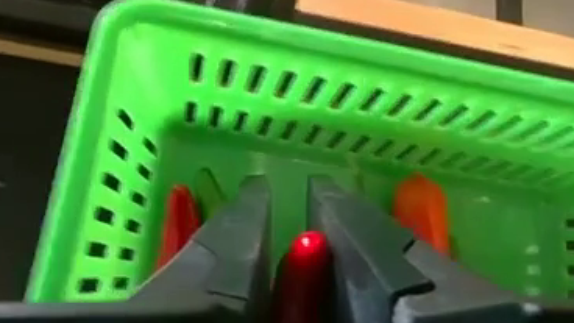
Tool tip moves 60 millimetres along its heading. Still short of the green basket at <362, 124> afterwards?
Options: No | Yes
No
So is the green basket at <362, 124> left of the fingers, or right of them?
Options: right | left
right
